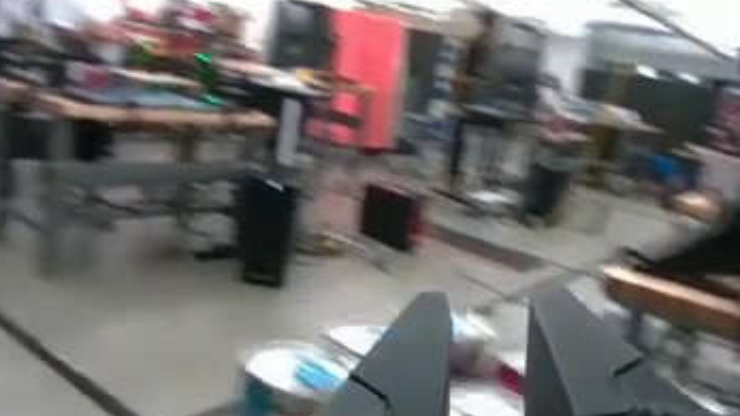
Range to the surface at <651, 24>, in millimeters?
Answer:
approximately 5256 mm
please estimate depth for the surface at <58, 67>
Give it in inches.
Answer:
approximately 128.1 in
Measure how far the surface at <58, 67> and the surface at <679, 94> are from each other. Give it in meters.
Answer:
approximately 4.442 m
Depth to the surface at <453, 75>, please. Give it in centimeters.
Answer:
approximately 574.8 cm
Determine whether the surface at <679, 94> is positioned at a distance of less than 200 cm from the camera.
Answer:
no
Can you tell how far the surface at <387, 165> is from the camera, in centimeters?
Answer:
approximately 597.0 cm
